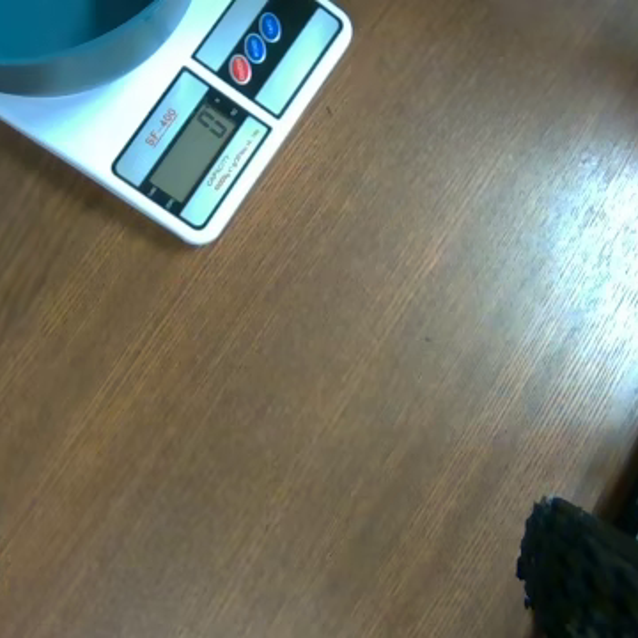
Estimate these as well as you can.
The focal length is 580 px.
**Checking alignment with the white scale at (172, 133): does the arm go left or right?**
Left, no doubt.

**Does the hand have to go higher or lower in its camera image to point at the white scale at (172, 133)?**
Head up to aim at the white scale at (172, 133).

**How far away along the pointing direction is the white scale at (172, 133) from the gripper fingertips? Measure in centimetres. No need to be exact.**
Around 24 centimeters to go.

